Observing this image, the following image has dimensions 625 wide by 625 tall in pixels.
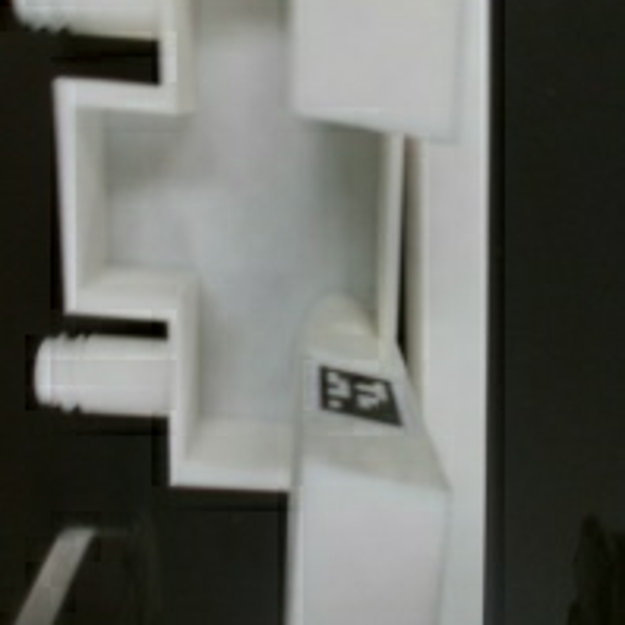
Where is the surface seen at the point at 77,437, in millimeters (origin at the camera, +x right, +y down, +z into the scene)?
(-86, 26, 188)

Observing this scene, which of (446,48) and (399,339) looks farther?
(399,339)

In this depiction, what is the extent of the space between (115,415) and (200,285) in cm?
4.3

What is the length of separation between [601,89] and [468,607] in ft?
0.36

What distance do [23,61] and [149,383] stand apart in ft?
0.24

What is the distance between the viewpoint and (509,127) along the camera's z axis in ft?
0.57

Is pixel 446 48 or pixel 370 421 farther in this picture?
pixel 370 421

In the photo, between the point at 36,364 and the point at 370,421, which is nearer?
the point at 370,421

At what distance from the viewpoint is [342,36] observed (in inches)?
3.39

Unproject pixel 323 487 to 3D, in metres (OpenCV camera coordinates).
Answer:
(0.002, 0.019, 0.096)

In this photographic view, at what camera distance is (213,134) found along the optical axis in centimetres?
17.2

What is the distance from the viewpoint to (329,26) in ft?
0.28

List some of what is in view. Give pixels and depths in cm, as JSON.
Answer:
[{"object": "tag", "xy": [361, 392], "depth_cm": 12.7}, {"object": "white panel", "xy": [291, 241], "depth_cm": 17.7}]

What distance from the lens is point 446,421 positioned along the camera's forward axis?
15.8 centimetres

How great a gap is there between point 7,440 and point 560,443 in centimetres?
20.6

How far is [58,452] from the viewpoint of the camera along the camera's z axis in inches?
7.41

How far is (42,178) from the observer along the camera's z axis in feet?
0.57

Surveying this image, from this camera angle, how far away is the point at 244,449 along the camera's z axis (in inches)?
6.62
